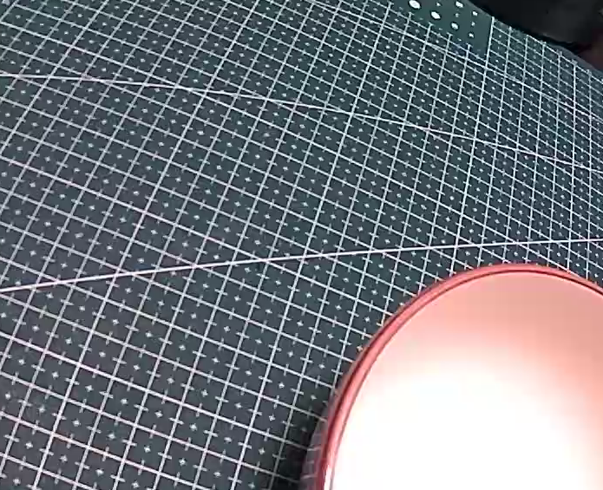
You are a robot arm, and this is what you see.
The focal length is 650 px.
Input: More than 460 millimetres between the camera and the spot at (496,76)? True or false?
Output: false
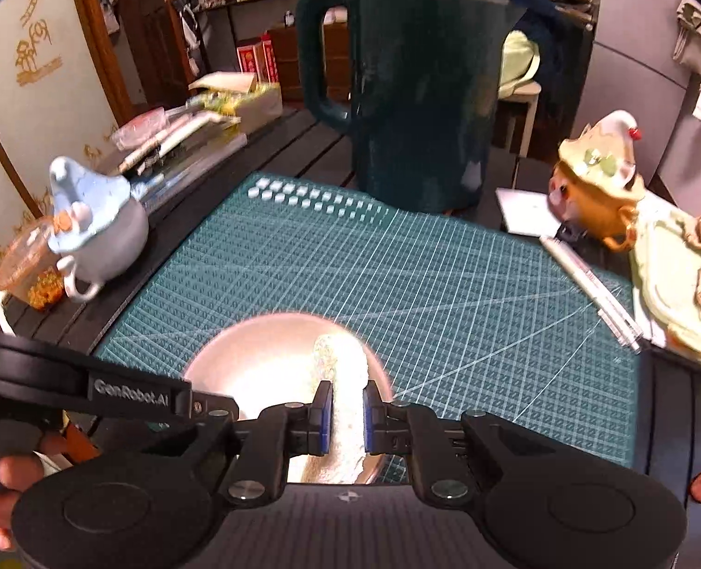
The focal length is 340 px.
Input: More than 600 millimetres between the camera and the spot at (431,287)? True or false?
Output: false
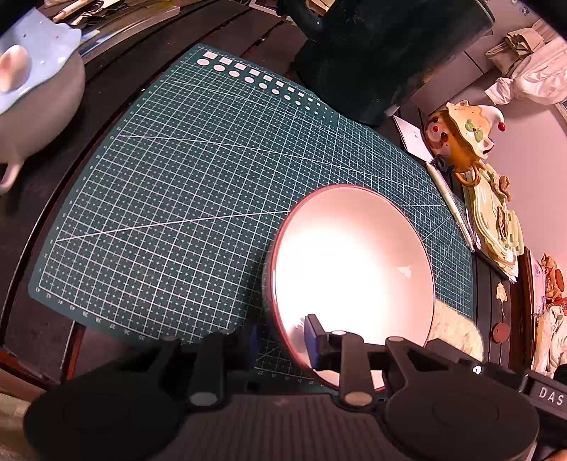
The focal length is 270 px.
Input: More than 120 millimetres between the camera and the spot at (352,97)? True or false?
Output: true
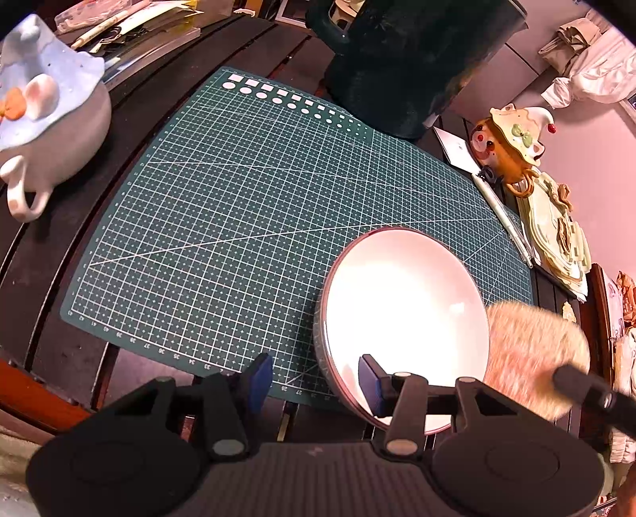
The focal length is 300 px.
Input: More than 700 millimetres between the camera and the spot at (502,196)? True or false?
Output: false
